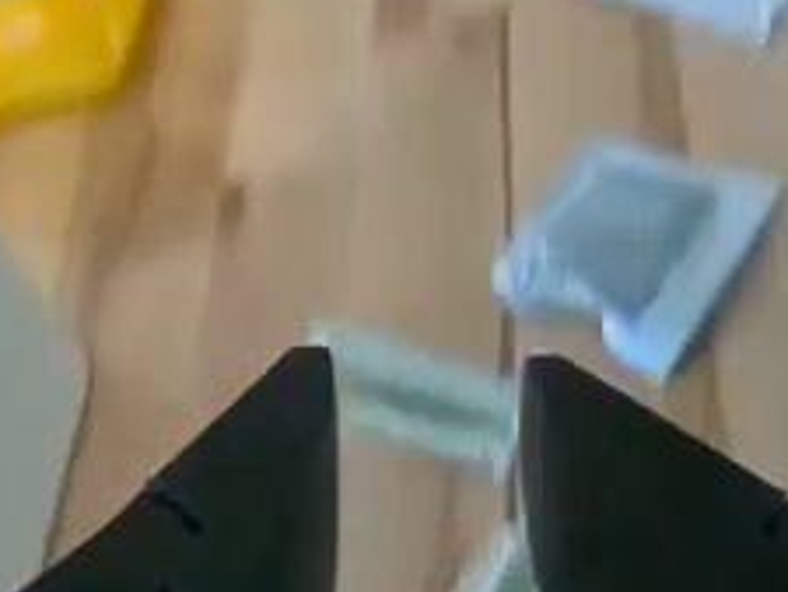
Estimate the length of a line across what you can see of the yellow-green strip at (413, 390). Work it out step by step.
Physical size ≈ 2.2 cm
Endpoints: (397, 440), (427, 350)
Size in the image = √((427 - 397)² + (440 - 350)²) = 95 px
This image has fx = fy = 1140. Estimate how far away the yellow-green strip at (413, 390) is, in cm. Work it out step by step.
Distance from the camera = focal length × physical size / size in the image = 1140 × 2.2 / 95 = 26.4 cm
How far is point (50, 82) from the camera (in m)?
0.381
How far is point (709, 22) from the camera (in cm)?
29.0
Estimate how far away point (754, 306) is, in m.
0.238
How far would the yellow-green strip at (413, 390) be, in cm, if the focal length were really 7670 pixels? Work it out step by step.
Distance from the camera = focal length × physical size / size in the image = 7670 × 2.2 / 95 = 177.6 cm
